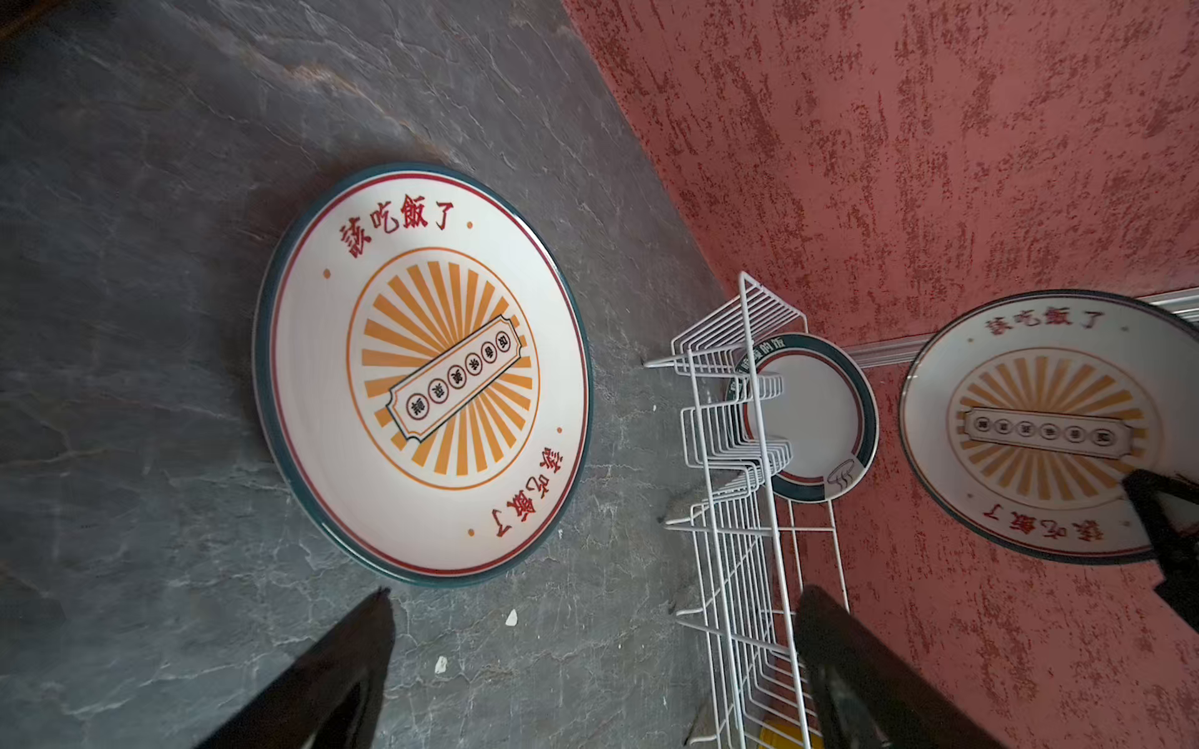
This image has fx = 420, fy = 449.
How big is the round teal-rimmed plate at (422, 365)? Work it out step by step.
True span ≈ 18.5 cm
Edges: (422, 164), (422, 583)
Span in the image = 583 - 164 = 419 px
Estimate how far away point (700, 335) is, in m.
0.46
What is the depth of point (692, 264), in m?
0.60
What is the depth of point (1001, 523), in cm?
36.0
